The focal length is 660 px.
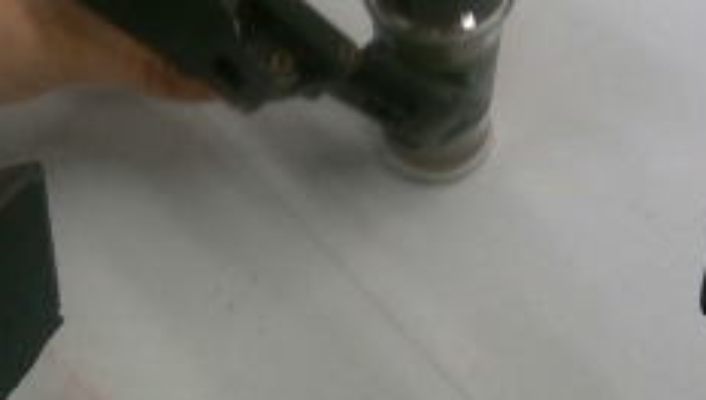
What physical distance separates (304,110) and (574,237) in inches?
4.24

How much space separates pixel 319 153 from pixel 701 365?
13.8cm

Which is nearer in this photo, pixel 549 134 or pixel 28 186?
pixel 28 186

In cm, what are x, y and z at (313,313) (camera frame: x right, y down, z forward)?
(-1.3, 3.6, 21.4)

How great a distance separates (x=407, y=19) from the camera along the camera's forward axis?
0.548ft

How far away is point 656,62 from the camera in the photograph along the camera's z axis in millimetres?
254

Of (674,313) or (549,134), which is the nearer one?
(674,313)

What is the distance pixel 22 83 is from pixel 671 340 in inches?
7.93

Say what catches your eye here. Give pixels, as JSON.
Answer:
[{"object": "small glass jar", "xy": [440, 22]}]

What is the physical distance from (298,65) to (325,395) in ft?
0.33

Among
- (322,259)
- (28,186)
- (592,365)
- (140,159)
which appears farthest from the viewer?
(140,159)

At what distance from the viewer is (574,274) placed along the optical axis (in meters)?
0.21

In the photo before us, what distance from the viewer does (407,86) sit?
177 millimetres

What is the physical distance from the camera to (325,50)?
159mm

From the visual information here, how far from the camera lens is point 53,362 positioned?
212 millimetres

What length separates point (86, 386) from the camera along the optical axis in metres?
0.21

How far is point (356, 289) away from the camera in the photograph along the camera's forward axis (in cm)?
21.8

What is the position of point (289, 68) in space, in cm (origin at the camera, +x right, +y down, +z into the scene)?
(-1.6, -3.2, 15.7)
